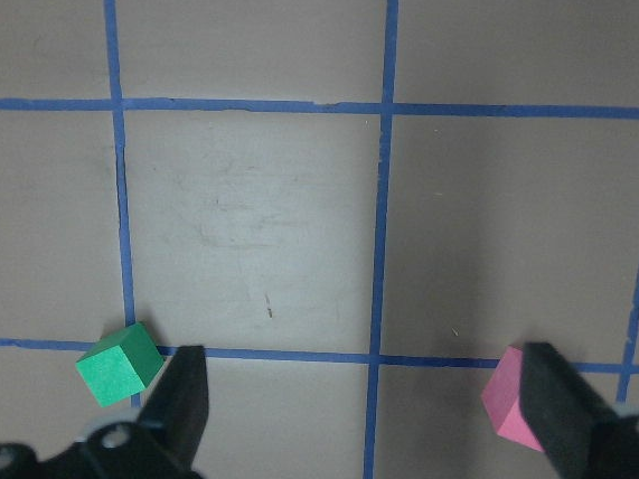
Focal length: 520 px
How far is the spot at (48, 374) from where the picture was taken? 53.6 cm
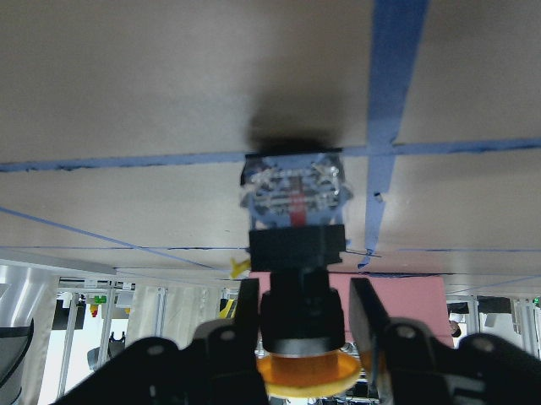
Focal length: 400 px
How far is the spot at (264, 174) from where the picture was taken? 13.5 cm
